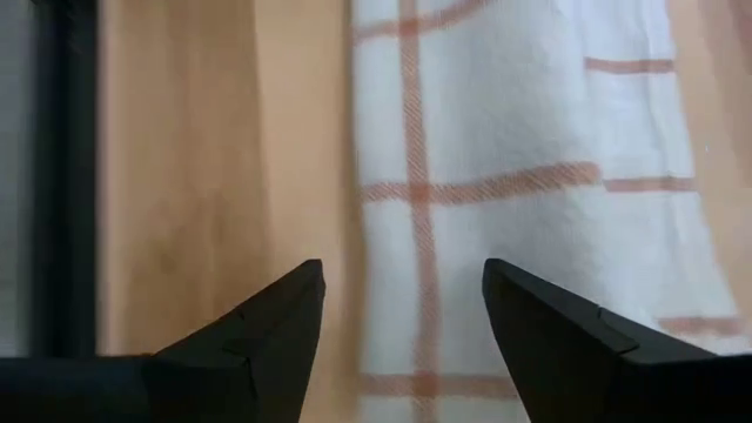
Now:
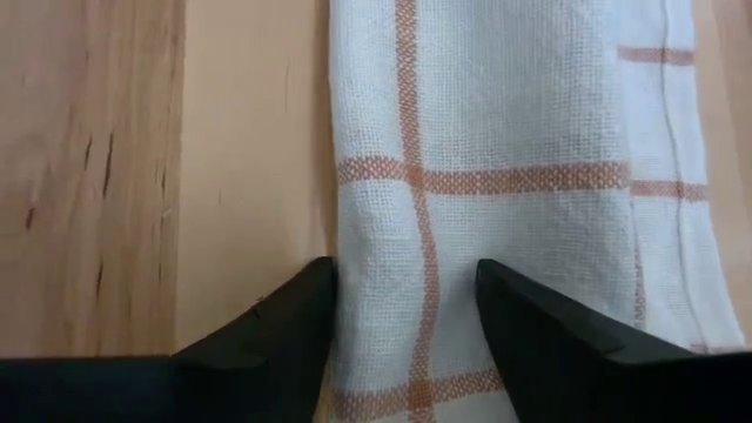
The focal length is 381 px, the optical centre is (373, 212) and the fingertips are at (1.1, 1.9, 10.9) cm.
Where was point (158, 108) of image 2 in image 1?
[249, 173]
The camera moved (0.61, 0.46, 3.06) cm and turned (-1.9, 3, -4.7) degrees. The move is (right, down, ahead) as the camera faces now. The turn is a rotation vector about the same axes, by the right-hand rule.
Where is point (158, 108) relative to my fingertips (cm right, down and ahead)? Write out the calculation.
Match in image 1: (249, 173)
Lens distortion: small
Corrected for the turn = (249, 173) rotated by (1.9, -3, 4.7) degrees = (230, 148)
Shift in x = 230 - 158 = 72 px
Pixels from centre = 230 - 373 = -143 px
Depth = (focal length × move right - pixels from centre × move ahead) / shift = (381 × 0.61 - (-143) × 3.06) / 72 = (232.41 - (-437.58)) / 72 = 669.99 / 72 = 9.3 cm
Right of the camera = (x - centre x) × depth / focal length = (158 - 373) × 9.3 / 381 = -5.2 cm
Down from the camera = (y - centre y) × depth / focal length = (108 - 212) × 9.3 / 381 = -2.5 cm
Offset = (right, down, depth) - fingertips = (-5.2, -2.5, 9.3) - (1.1, 1.9, 10.9) = (-6.3, -4.4, -1.6) cm
Is that point where the fingertips would close? no
